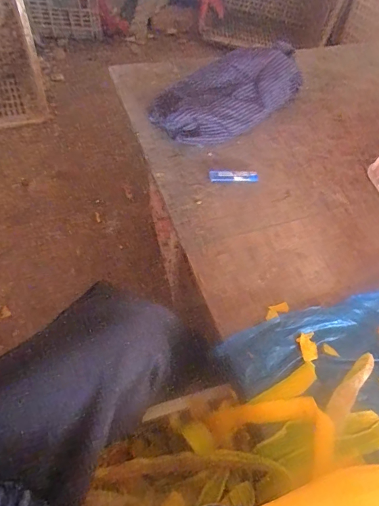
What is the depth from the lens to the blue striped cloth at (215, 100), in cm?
76.3
